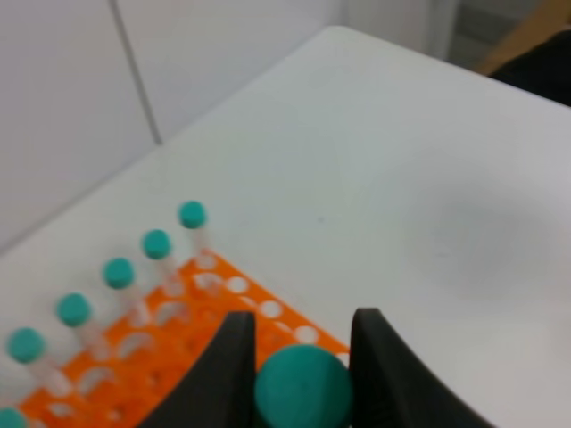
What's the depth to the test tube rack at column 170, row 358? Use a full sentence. The z-distance from the camera to the test tube rack at column 170, row 358 is 402 millimetres.
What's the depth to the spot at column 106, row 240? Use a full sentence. The z-distance from the camera to the spot at column 106, row 240 is 502 millimetres.
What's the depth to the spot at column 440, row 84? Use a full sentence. The z-distance from the camera to the spot at column 440, row 84 is 664 millimetres.
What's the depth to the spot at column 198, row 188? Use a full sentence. The z-distance from the camera to the spot at column 198, row 188 is 545 millimetres.
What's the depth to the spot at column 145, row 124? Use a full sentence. The z-distance from the camera to the spot at column 145, row 124 is 567 millimetres.
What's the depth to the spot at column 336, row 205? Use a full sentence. The z-distance from the camera to the spot at column 336, row 205 is 524 millimetres.
